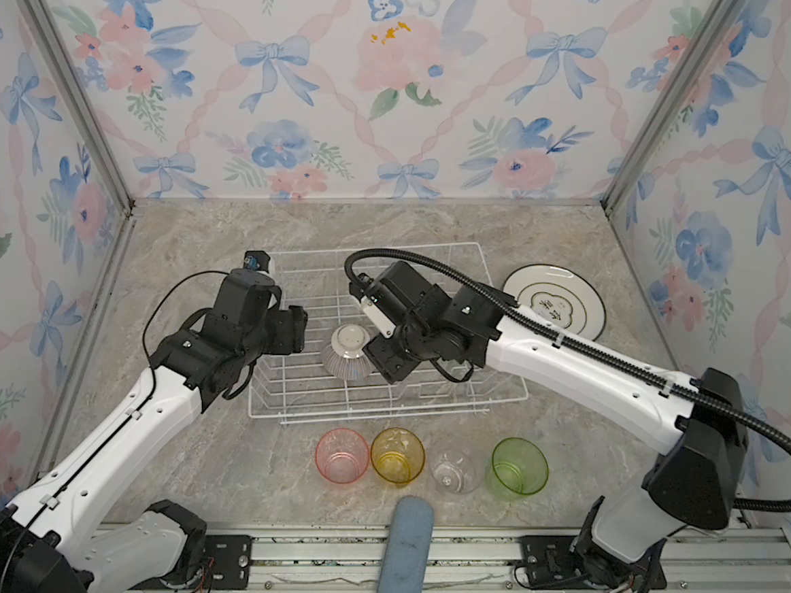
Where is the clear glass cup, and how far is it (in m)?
(458, 469), 0.834 m
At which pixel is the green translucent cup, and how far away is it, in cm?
(518, 468), 83.7 cm
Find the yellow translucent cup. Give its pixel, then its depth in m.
(397, 453), 0.849 m
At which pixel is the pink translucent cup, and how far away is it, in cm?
(342, 455), 85.3 cm
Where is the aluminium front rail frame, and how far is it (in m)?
(179, 570), 0.661 m
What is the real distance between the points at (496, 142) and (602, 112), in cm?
22.0
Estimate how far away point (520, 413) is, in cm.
89.5
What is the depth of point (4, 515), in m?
0.411
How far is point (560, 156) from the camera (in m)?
1.169
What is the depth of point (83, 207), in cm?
109.6
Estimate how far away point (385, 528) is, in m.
0.800
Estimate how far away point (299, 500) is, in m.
0.812
